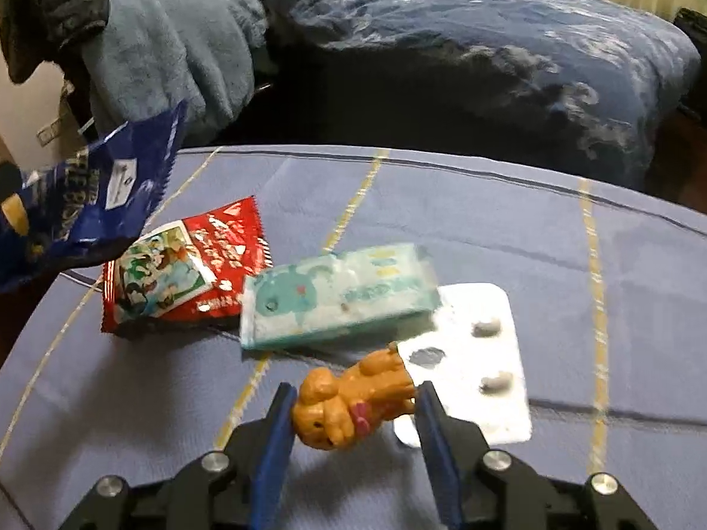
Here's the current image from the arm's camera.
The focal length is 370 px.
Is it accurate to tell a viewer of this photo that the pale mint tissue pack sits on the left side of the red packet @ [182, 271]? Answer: no
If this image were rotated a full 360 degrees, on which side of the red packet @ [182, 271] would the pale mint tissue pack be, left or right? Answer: right
